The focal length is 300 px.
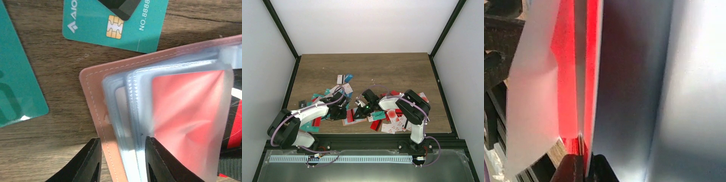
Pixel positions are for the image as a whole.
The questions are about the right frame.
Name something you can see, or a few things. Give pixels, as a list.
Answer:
- red card [593,56]

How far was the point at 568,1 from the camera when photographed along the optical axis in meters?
0.093

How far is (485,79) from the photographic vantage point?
0.347ft

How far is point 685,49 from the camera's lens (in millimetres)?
77

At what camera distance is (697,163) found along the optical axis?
88 millimetres

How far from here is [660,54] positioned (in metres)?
0.087

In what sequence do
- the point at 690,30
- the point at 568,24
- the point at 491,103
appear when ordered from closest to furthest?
1. the point at 690,30
2. the point at 568,24
3. the point at 491,103

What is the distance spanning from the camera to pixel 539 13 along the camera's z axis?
0.320 ft

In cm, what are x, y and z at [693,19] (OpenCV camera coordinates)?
(2.1, -1.7, 7.2)

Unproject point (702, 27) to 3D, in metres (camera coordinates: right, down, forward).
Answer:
(0.023, -0.015, 0.071)

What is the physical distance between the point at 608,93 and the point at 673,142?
0.026m

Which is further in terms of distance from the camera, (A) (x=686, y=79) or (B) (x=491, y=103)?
(B) (x=491, y=103)

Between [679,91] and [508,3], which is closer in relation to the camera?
[679,91]

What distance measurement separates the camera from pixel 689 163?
0.091 metres

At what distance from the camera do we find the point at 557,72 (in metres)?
0.108

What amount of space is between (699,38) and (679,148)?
0.035m

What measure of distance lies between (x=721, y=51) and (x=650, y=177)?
57 mm
